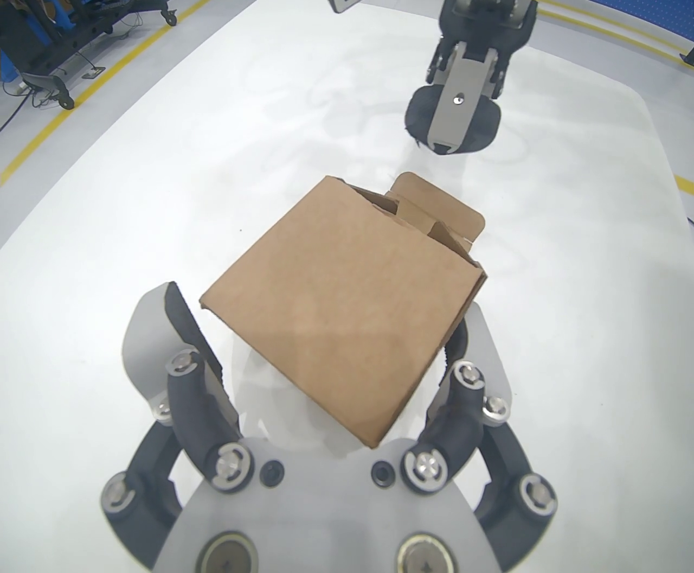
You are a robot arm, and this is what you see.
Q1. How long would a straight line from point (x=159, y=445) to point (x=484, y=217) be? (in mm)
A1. 252

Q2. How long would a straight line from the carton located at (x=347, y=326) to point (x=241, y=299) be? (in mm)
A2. 41

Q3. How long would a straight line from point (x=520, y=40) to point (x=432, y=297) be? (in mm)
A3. 146

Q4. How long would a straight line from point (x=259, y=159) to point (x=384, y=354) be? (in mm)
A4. 217

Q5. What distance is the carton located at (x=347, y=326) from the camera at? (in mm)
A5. 93

